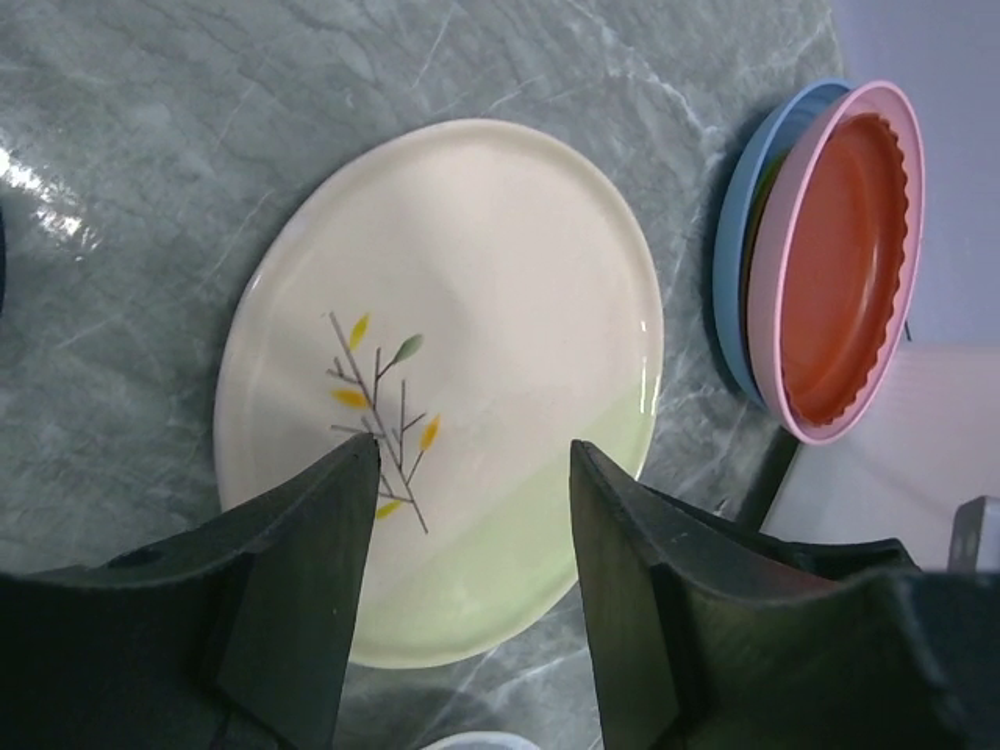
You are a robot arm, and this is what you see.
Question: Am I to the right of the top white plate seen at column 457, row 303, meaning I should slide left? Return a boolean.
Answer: True

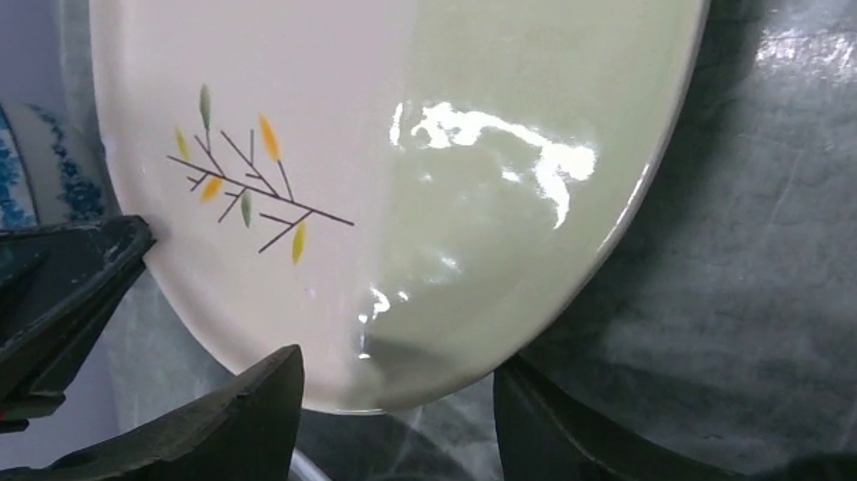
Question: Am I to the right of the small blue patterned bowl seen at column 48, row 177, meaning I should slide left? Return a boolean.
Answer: True

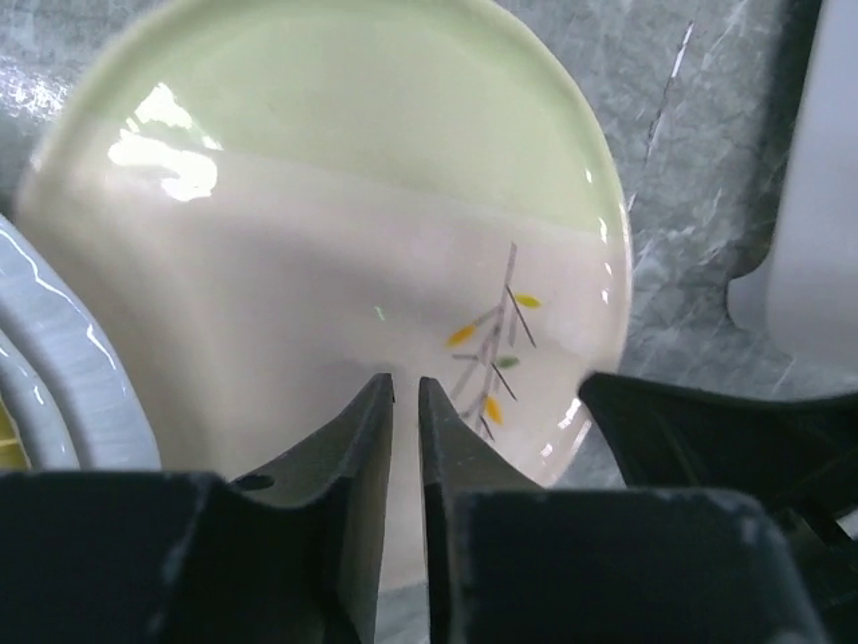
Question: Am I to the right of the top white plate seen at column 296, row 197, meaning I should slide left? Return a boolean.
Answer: True

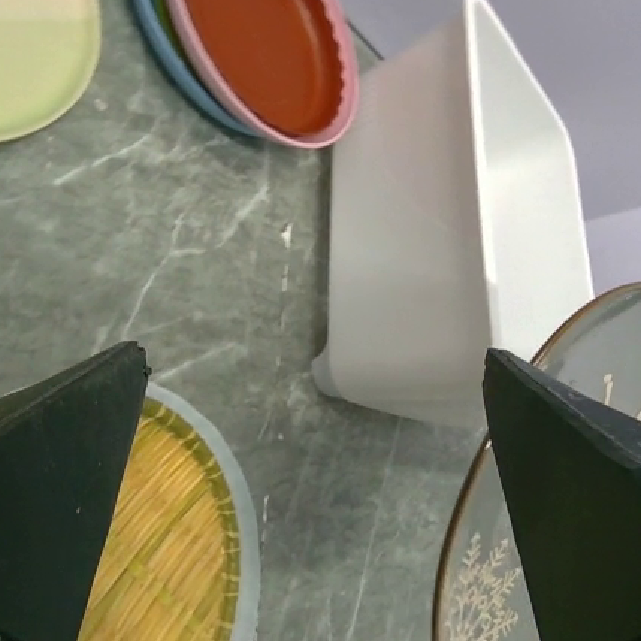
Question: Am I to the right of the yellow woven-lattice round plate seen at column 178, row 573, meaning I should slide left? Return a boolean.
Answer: True

